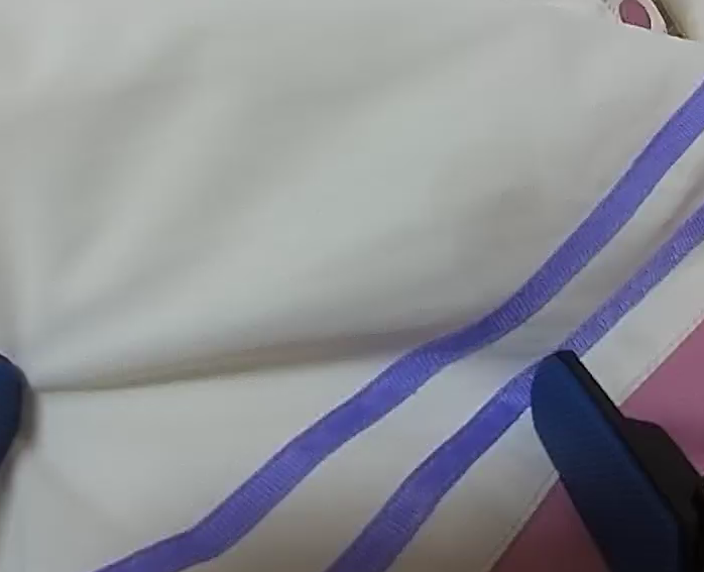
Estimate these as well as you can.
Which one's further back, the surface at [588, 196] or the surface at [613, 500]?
The surface at [588, 196]
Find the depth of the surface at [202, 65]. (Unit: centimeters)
Around 11.1 cm
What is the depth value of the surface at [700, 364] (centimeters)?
Around 11.0 cm
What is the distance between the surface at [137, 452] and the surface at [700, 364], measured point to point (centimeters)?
Around 10.7 cm
